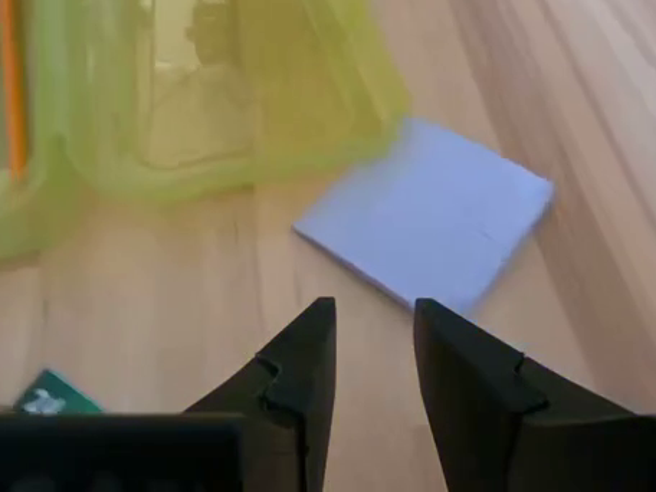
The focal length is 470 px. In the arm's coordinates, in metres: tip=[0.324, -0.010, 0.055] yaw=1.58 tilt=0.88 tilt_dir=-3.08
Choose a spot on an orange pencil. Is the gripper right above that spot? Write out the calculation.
Orange pencil: pixel (9, 9)
Where the gripper would land: (372, 384)
Error right in the picture ≈ -0.197 m
Error up in the picture ≈ 0.203 m
Picture right, in the arm's axes = (cos(yaw), sin(yaw)) = (cos(1.58), sin(1.58)) = (-0.009, 1.000)
Picture up, in the arm's axes = (-sin(yaw), cos(yaw)) = (-1.000, -0.009)
Move = error right × picture right + error up × picture up = -0.197 × (-0.009, 1.000) + 0.203 × (-1.000, -0.009) = (-0.201, -0.199) m
New position = tip + move = (0.324, -0.010) + (-0.201, -0.199) = (0.123, -0.209) m
Distance to move = √((-0.201)² + (-0.199)²) = 0.283 m
Lined up (within 0.02 m)? 0.283 ≥ 0.02, so no
